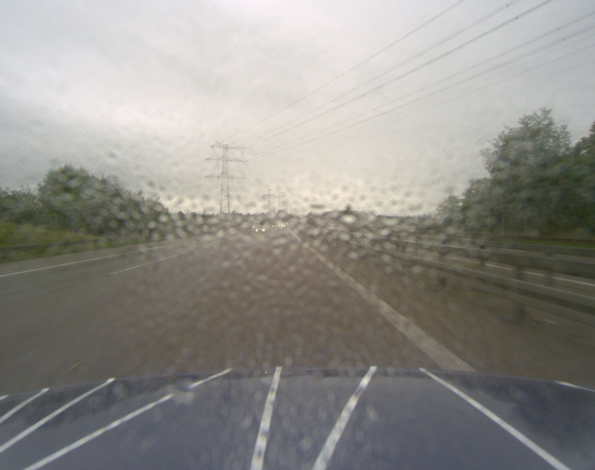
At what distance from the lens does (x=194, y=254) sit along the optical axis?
1610 cm

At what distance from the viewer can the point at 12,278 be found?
9.36 meters

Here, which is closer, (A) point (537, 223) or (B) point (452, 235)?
(A) point (537, 223)

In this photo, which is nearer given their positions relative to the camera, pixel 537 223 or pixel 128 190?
pixel 537 223

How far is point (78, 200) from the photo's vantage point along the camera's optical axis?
28.3m

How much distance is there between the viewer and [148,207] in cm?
3639

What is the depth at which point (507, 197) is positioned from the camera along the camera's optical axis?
3483 cm

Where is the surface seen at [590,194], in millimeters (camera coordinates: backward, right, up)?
(-26640, 25803, 3655)

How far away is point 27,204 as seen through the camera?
25.7m

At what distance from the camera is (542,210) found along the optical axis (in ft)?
107

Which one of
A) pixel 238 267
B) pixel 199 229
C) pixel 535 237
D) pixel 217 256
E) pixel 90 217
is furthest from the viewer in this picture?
pixel 199 229

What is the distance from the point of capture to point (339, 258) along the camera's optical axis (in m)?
13.4

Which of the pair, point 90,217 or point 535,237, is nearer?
point 535,237

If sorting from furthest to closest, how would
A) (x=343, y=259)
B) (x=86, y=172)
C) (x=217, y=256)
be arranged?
1. (x=86, y=172)
2. (x=217, y=256)
3. (x=343, y=259)

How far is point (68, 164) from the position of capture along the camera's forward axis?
33.1 meters

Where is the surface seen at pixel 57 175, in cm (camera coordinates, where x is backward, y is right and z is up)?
(-3161, -2913, 714)

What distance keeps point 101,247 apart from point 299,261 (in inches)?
679

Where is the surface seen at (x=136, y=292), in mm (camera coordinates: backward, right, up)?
(-7015, -4203, -1487)

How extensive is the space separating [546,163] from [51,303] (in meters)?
42.7

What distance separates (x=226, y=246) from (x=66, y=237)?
44.8 ft

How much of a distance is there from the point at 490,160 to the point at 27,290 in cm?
4382

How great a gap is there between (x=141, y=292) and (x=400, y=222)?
60245mm

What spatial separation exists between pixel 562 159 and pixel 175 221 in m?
49.3
